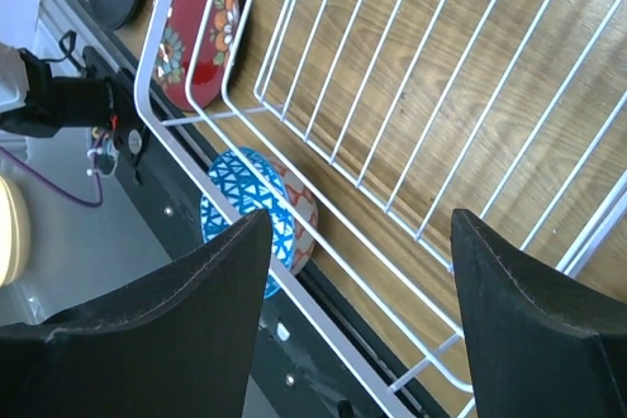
What lateral offset separates the red floral plate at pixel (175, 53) from the gripper's fingertips, in m? Reply in plain English.
=> 0.207m to the left to line up with the red floral plate.
Approach-axis distance from fingertips to the red floral plate, please. I need it in m. Reply in plain English.
=> It's 0.338m.
Tell me the along-axis distance from the gripper's tips to the dish rack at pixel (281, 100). I need it in m. Reply in plain English.
=> Around 0.234m to go.
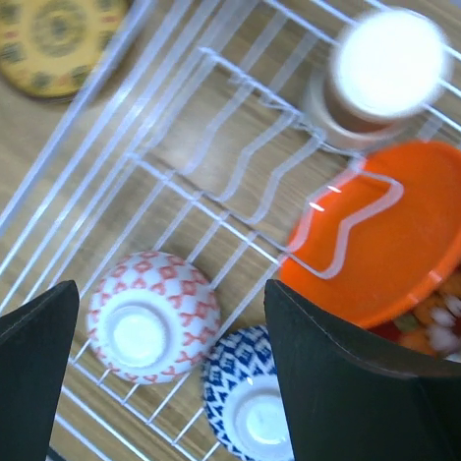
What lateral offset separates the pink-patterned bowl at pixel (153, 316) from the gripper's fingertips, in m? Reply in plain English.
=> 0.017m to the left to line up with the pink-patterned bowl.
Approach-axis distance from fingertips to the pink-patterned bowl, please. I need it in m. Reply in plain English.
=> It's 0.059m.
Tell me the along-axis distance from the gripper's tips to the yellow-patterned plate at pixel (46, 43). I need it in m. Reply in plain English.
=> Around 0.302m to go.
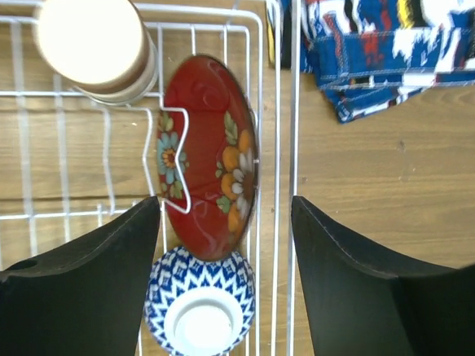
What lateral offset separates the red floral plate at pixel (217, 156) from the gripper's fingertips, in m? Reply in plain English.
=> 0.008m to the left to line up with the red floral plate.
Approach-axis distance from fingertips to the red floral plate, please. I need it in m. Reply in plain English.
=> It's 0.074m.
